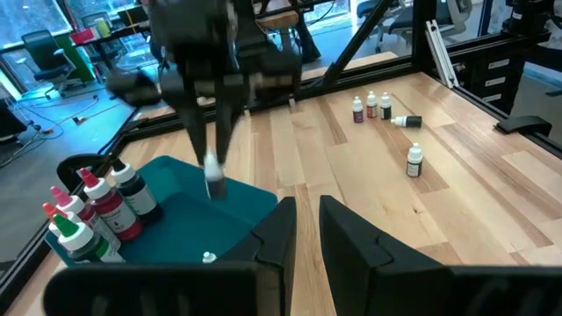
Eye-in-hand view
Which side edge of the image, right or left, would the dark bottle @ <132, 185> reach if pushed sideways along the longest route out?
right
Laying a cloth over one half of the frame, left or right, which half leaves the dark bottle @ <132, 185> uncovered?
right
